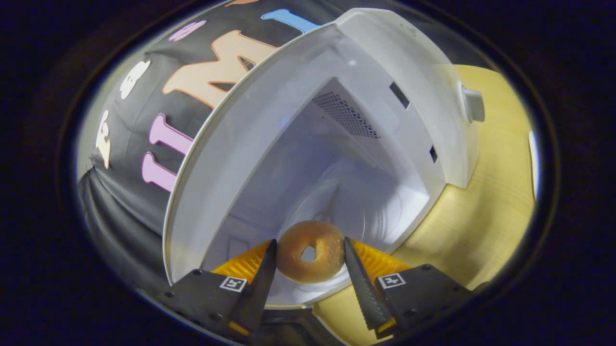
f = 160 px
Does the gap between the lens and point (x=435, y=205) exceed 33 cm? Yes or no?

No.

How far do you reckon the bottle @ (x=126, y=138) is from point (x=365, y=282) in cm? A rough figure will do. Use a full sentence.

I don't see any bottle in this image.

